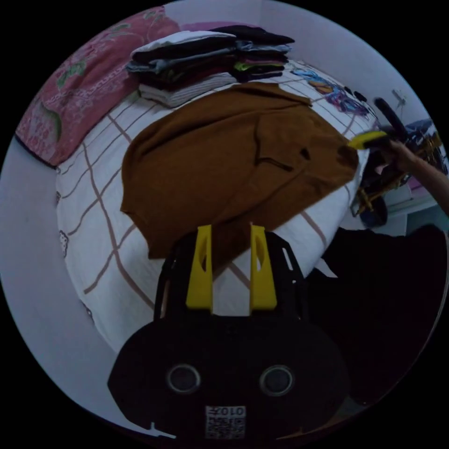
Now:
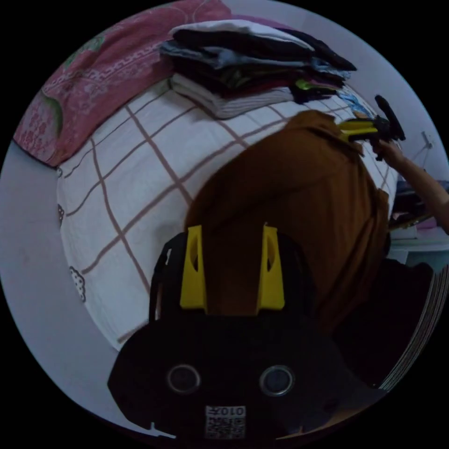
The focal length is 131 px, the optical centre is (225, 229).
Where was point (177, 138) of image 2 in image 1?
[141, 126]
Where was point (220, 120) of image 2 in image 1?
[173, 108]
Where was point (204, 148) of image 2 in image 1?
hidden
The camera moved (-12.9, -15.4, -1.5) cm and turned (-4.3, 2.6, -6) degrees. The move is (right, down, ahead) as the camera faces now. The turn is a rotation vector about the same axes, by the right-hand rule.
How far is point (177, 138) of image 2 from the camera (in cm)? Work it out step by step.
In image 1: (141, 126)
Lens distortion: too large to triangulate
Estimated depth ~ 27.1 cm
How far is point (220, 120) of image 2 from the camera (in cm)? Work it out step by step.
In image 1: (173, 108)
Lens distortion: too large to triangulate
Estimated depth ~ 28.1 cm
